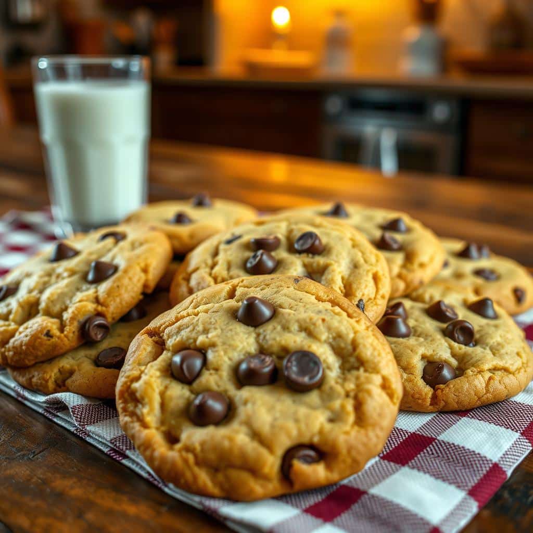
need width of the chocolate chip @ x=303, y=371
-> 1.3 cm
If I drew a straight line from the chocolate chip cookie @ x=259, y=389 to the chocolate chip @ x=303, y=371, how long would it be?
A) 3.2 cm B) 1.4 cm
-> B
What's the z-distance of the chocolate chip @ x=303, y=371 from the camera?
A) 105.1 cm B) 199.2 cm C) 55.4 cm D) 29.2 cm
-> D
